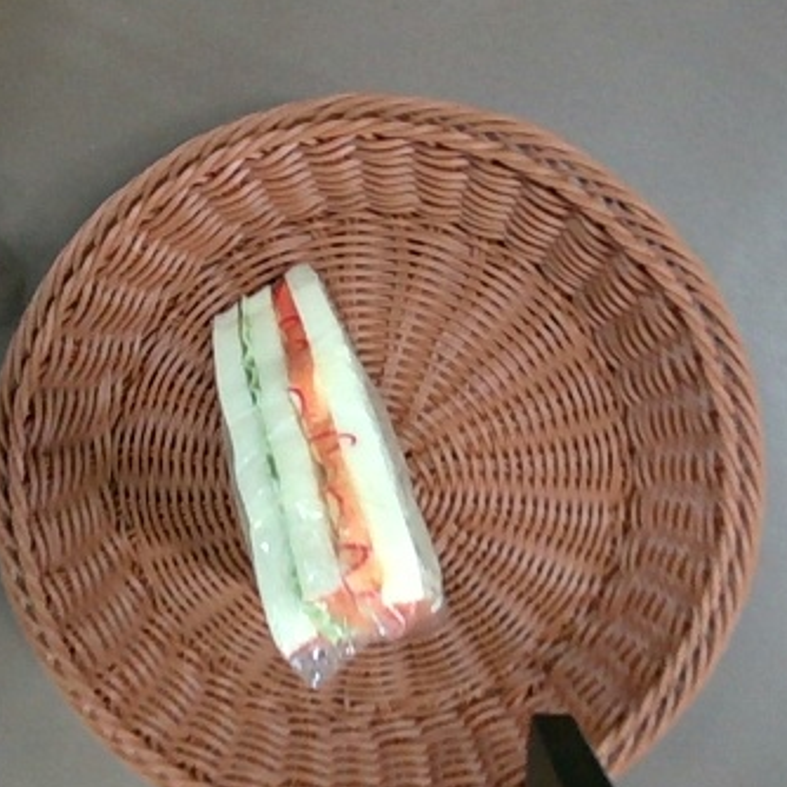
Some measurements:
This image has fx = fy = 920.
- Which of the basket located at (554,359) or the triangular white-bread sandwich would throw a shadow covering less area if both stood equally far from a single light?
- The triangular white-bread sandwich
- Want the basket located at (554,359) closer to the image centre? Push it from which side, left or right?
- Right
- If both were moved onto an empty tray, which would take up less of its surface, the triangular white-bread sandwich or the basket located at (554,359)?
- The triangular white-bread sandwich
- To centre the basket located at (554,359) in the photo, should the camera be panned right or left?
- Right
